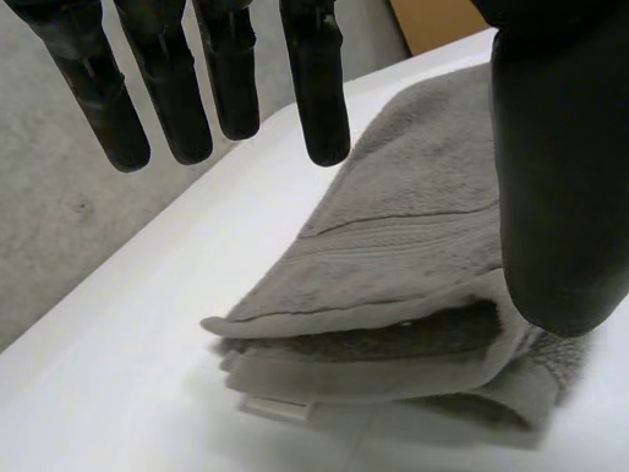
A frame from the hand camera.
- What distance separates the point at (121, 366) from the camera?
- Close to 14.9 inches.
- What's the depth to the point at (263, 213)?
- About 19.7 inches.
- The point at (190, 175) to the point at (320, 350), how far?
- Just about 23.6 inches.
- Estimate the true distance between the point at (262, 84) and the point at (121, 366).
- That's roughly 27.1 inches.
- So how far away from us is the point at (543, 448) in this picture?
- 6.5 inches, roughly.
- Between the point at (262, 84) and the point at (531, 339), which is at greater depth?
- The point at (262, 84) lies farther out.
